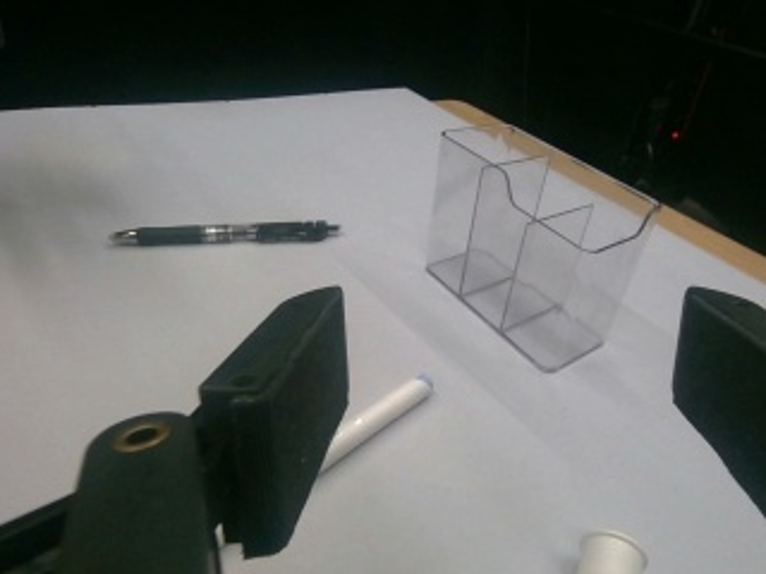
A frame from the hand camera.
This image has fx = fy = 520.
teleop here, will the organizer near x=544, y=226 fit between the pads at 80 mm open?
No
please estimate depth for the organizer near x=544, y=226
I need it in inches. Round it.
11
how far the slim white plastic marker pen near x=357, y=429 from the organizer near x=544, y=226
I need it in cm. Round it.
14
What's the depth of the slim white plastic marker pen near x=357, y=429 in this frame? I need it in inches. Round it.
10
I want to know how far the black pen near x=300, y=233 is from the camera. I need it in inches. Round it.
15
